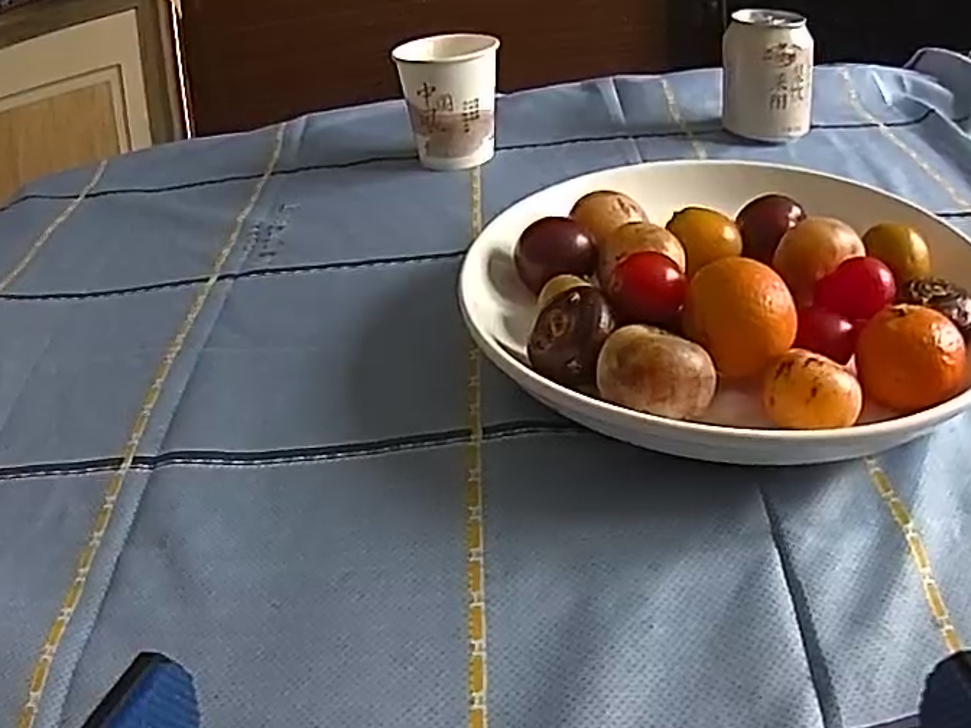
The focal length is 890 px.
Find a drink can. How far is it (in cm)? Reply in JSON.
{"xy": [766, 46], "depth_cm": 56.9}
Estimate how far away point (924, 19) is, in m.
1.28
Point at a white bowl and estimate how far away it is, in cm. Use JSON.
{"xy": [493, 295], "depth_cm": 40.8}
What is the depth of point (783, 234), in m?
0.40
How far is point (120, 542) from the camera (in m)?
0.32
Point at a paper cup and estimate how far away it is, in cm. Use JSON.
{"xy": [444, 74], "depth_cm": 55.5}
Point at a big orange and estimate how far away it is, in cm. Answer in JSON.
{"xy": [911, 347], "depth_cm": 33.1}
